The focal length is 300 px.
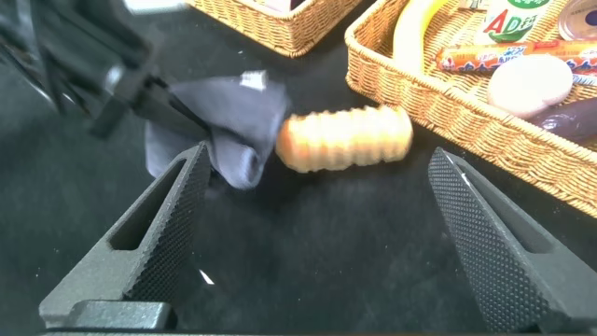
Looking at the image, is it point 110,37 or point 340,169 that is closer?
point 110,37

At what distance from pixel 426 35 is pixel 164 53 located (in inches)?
15.52

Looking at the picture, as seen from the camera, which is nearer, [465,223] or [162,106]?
[465,223]

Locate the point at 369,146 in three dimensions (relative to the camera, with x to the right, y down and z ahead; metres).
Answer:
(0.074, -0.025, 0.304)

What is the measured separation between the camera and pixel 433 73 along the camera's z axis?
366 mm

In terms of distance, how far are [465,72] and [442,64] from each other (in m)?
0.033

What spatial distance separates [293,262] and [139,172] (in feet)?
0.756

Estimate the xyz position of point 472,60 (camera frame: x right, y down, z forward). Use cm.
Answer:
(19.7, -12.4, 33.5)

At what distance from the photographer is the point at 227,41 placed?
0.471 meters

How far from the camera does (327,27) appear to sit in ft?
1.392

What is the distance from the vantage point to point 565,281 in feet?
0.214

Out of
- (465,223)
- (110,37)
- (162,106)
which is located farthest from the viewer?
(162,106)

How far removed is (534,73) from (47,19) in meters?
0.405

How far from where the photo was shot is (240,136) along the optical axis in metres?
0.271

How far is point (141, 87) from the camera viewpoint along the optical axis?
0.781 feet

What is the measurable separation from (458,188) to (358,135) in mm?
207

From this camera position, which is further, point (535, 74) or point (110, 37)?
point (535, 74)

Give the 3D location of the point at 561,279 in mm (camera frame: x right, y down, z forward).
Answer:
(58, 24, 65)

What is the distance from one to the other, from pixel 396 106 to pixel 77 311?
34.1cm

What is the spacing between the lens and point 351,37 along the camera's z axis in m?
0.329

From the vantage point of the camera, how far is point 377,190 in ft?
1.029

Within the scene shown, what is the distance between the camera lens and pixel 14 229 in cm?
37.2

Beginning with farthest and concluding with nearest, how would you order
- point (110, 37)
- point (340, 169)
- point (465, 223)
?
point (340, 169), point (110, 37), point (465, 223)
